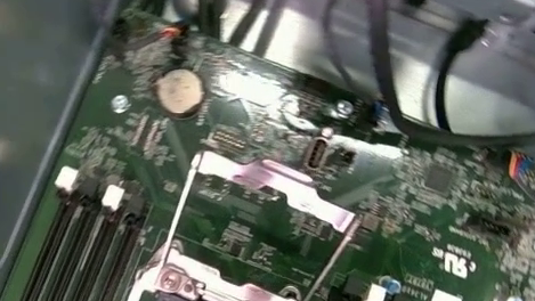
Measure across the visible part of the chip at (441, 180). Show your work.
Actual span ≈ 1.3 cm
Opposite edges: (426, 172), (451, 185)
Apparent span = √((451 - 426)² + (185 - 172)²) = 28 px
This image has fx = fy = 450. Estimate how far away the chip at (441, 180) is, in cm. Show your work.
Depth = focal length × actual span / apparent span = 450 × 1.3 / 28 = 20.9 cm
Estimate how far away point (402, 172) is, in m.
0.205
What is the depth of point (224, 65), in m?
0.206
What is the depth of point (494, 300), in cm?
20.1
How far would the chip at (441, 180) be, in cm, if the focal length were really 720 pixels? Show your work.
Depth = focal length × actual span / apparent span = 720 × 1.3 / 28 = 33.4 cm
